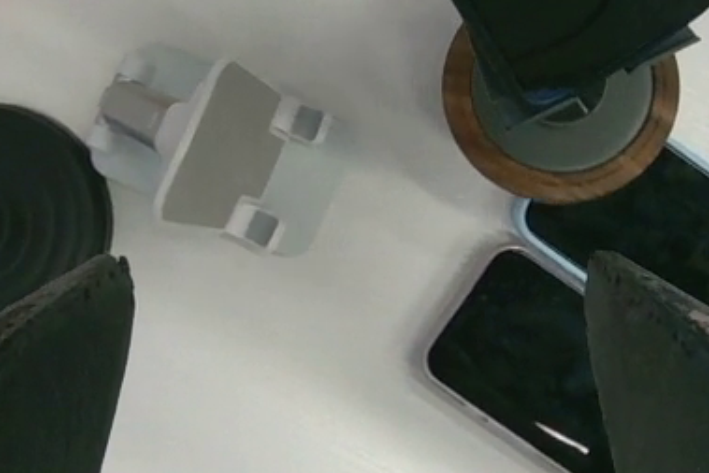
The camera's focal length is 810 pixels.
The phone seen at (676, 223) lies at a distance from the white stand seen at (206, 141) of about 21.3 centimetres.
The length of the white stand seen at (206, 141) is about 10.9 centimetres.
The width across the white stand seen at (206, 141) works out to 6.1 centimetres.
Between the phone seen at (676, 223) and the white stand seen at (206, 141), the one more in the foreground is the white stand.
